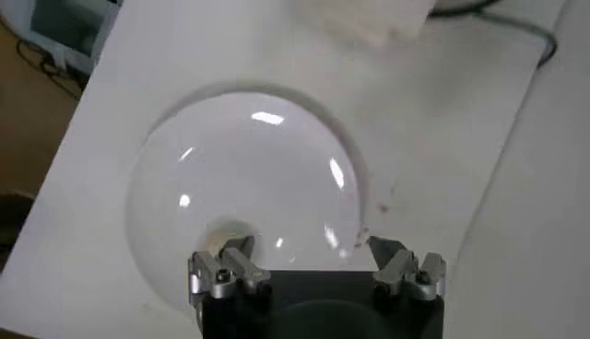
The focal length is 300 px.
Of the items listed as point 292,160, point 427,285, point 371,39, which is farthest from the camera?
point 292,160

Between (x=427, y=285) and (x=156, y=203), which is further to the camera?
(x=156, y=203)

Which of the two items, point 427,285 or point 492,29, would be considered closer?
point 427,285

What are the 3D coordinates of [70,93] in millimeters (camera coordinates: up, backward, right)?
(253, -979, -746)

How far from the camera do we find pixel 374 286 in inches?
5.91

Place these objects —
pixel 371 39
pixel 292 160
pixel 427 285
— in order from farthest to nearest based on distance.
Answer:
pixel 292 160, pixel 371 39, pixel 427 285

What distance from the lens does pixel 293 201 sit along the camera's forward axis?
436 millimetres

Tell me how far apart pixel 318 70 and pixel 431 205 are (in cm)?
27.3

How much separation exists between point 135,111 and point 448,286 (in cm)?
54.0

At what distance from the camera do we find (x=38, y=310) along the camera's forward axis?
0.396 meters

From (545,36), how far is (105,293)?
76.9 cm

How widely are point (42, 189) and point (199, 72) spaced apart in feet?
0.835

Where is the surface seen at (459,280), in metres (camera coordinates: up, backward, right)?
(-0.173, -0.473, 0.254)

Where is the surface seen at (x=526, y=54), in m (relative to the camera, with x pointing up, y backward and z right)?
(0.187, -0.481, 0.368)

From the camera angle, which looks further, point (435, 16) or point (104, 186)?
point (435, 16)

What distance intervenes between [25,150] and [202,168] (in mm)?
946

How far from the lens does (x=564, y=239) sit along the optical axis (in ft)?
1.154

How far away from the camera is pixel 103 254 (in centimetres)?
40.4

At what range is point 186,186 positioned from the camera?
1.345 feet

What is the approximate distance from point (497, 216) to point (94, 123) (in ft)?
1.928

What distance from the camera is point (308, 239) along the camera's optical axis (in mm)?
442

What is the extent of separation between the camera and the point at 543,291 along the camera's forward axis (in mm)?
350

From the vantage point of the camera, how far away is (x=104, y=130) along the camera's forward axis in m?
0.397
